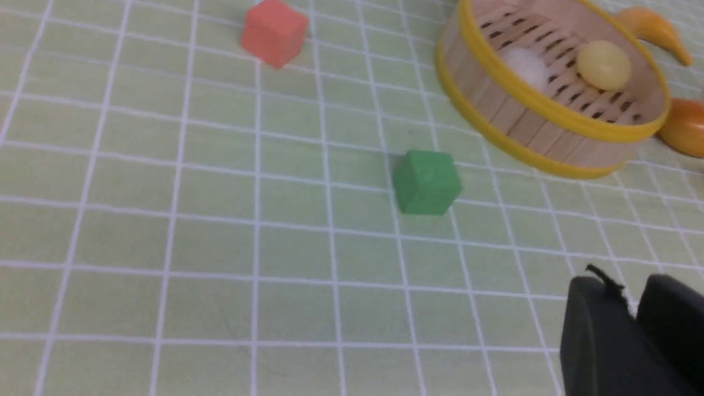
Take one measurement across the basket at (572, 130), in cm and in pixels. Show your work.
Actual size ≈ 20.3 cm
Edge pixels: (453, 13), (643, 140)
Apparent size = √((643 - 453)² + (140 - 13)²) = 229 px
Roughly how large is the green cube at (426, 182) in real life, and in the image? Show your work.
Actual size ≈ 5.2 cm
Edge pixels: (392, 180), (461, 184)
Apparent size = √((461 - 392)² + (184 - 180)²) = 69 px
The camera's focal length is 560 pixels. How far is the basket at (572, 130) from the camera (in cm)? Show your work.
Distance = focal length × actual size / apparent size = 560 × 20.3 / 229 = 49.6 cm
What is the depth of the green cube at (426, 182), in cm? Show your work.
Distance = focal length × actual size / apparent size = 560 × 5.2 / 69 = 42.2 cm
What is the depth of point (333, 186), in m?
0.41
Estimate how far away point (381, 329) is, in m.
0.35
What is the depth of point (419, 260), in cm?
39.5
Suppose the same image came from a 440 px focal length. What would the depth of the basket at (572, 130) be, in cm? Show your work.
Distance = focal length × actual size / apparent size = 440 × 20.3 / 229 = 39.0 cm
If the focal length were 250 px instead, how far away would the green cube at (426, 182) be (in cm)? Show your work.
Distance = focal length × actual size / apparent size = 250 × 5.2 / 69 = 18.8 cm
